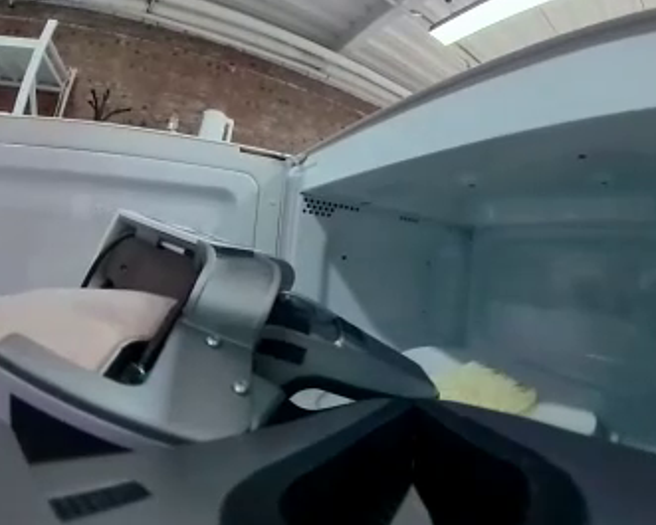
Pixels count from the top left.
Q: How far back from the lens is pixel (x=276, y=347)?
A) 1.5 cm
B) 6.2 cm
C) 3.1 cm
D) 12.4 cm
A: D)
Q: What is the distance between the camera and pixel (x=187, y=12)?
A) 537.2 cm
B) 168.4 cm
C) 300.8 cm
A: B)
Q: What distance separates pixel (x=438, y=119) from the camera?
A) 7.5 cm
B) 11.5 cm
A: B)
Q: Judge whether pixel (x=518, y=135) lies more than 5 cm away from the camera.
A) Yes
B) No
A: A)
